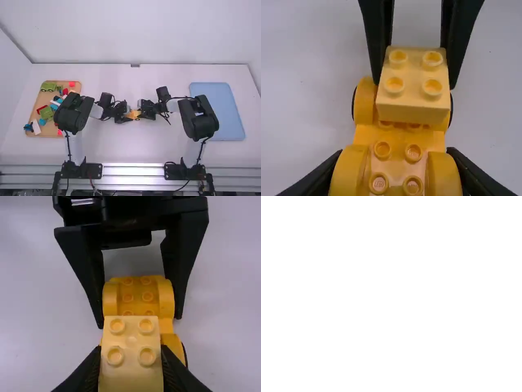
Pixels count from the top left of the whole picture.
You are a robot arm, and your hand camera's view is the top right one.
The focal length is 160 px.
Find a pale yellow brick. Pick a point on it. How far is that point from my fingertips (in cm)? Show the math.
Where the fingertips would meet: at (395, 157), depth: about 9.5 cm
Pale yellow brick: at (414, 75), depth: about 7.7 cm
Ahead = object depth - fingertip depth = 7.7 - 9.5 = -1.8 cm
Right of the fingertips: about 0.9 cm
Down from the fingertips: about -4.6 cm
Distance = sqrt(ahead^2 + right^2 + down^2) = sqrt((-1.8)^2 + 0.9^2 + (-4.6)^2) = 5.0 cm
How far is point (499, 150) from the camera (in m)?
0.107
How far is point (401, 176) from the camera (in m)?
0.081
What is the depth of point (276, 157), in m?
0.103
